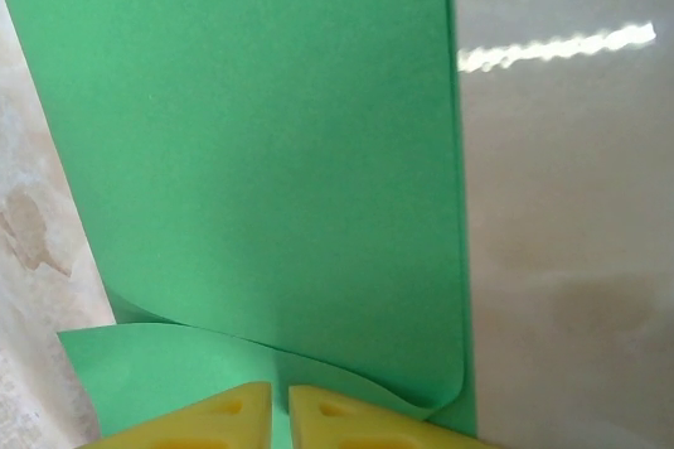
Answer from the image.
What lateral correction lines the TCP up with the green sheet located at (242, 67)?
Answer: left: 0.006 m
In the gripper's own coordinates, how far up or down is the green sheet located at (242, 67) from its approach axis?
[A] up: 0.061 m
[B] down: 0.061 m
Answer: A
